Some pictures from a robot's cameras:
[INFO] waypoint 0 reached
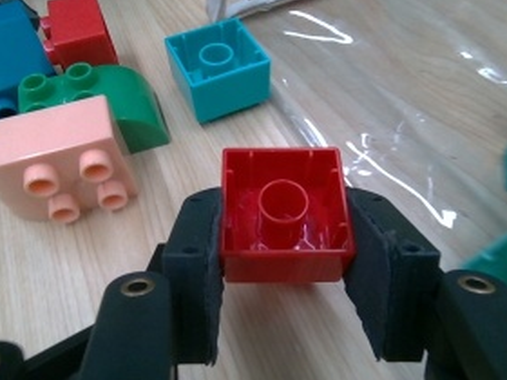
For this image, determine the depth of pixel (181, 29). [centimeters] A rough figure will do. about 19 centimetres
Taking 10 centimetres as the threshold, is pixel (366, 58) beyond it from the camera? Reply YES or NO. YES
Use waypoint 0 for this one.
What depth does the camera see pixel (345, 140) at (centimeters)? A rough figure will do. about 15 centimetres
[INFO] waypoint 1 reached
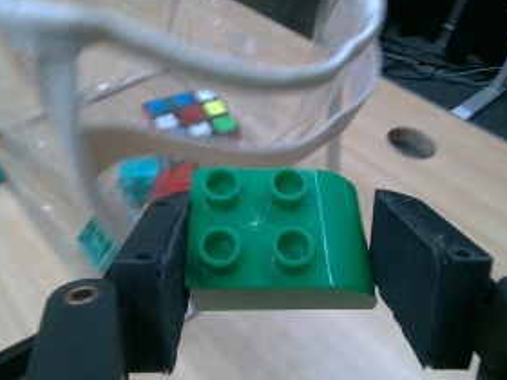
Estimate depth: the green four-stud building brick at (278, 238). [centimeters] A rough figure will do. about 9 centimetres
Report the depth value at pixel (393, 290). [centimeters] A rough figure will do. about 9 centimetres
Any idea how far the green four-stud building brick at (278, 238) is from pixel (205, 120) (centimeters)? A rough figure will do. about 22 centimetres
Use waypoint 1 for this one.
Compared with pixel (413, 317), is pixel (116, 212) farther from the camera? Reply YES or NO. YES
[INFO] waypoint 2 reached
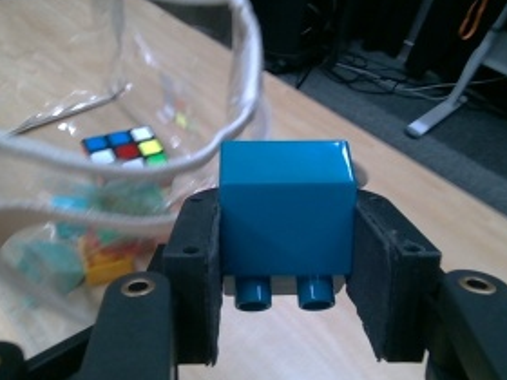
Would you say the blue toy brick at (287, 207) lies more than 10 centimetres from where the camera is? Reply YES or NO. NO
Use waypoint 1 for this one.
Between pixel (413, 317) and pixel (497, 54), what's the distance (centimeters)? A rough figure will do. about 222 centimetres
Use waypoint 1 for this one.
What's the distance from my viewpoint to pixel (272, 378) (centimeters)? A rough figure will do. about 23 centimetres
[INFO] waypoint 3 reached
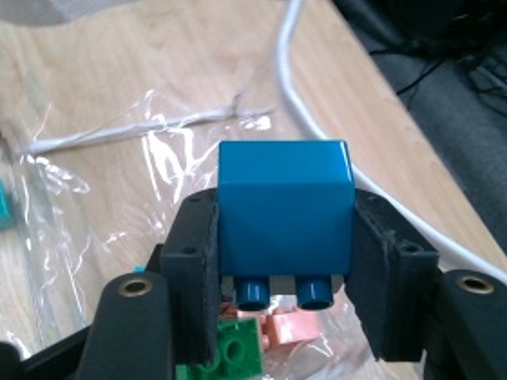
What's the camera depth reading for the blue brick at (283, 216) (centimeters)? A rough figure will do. about 8 centimetres
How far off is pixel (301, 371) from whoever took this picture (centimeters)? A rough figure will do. about 28 centimetres
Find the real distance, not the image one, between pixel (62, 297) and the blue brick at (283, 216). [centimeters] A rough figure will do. about 23 centimetres
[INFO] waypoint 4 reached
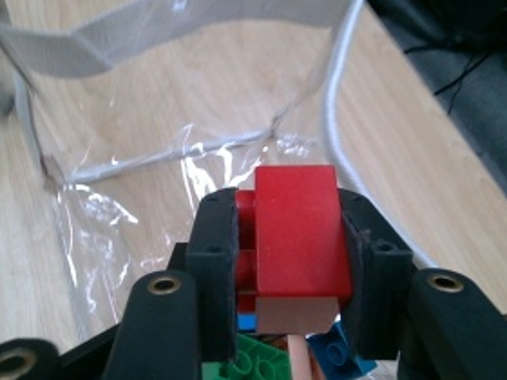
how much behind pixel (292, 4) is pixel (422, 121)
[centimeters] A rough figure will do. about 20 centimetres
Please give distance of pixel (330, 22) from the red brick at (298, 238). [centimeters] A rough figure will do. about 18 centimetres
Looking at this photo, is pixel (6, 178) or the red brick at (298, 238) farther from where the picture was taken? pixel (6, 178)
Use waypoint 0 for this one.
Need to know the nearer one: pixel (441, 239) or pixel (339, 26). pixel (441, 239)
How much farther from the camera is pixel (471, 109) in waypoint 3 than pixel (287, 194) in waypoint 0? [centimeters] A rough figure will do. 150 centimetres
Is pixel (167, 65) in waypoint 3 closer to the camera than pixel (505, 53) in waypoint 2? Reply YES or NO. YES
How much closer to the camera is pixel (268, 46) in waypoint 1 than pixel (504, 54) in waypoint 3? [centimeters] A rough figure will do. 134 centimetres
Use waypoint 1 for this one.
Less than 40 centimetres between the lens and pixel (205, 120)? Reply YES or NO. YES
